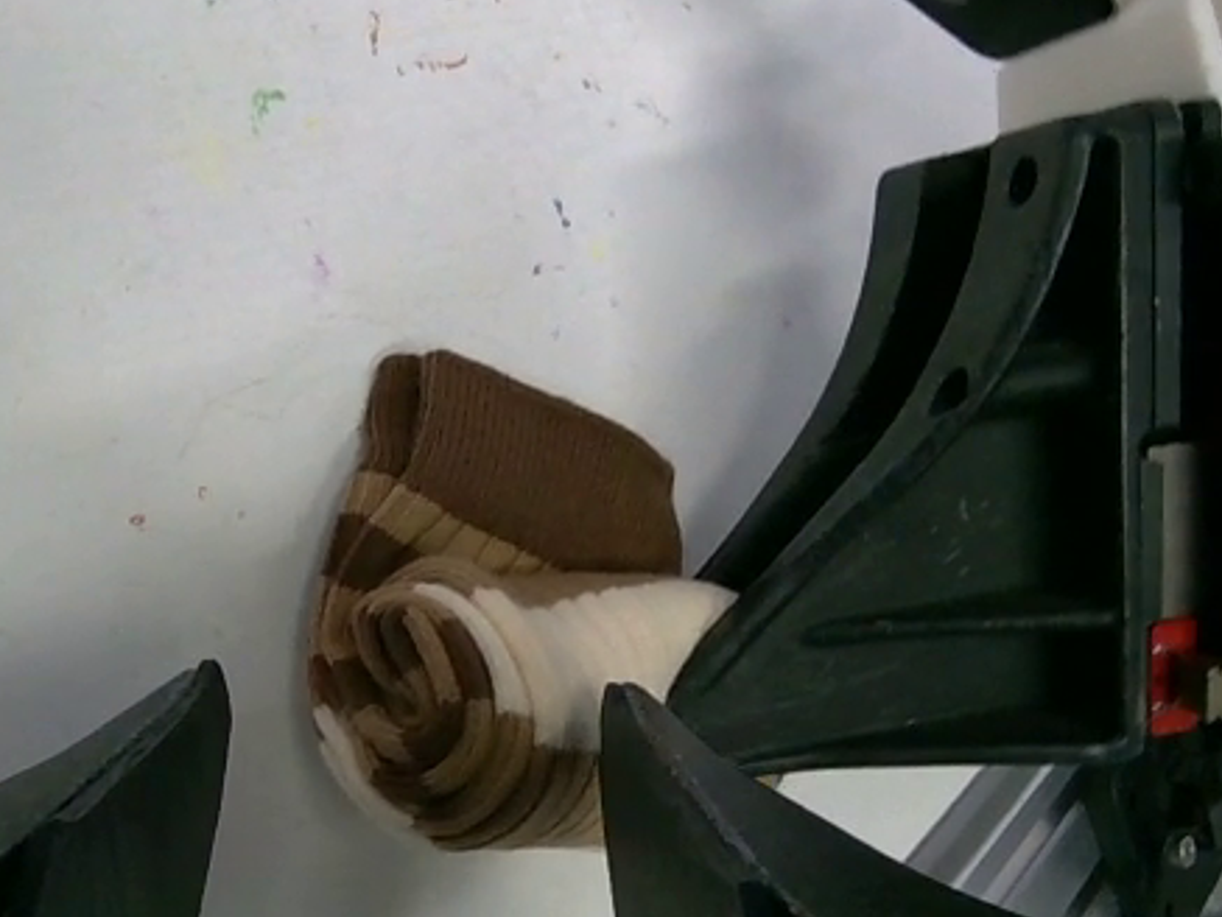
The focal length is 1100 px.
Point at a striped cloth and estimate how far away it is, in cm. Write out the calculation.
Location: (499, 580)
Opposite edges: (328, 548), (665, 693)
Size in pixels = √((665 − 328)² + (693 − 548)²) = 367 px
Physical size ≈ 6.0 cm
Depth = focal length × physical size ÷ size in pixels = 1100 × 6.0 ÷ 367 = 18.0 cm
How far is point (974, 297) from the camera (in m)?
0.172
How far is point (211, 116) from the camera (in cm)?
18.5
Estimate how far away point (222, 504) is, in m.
0.178
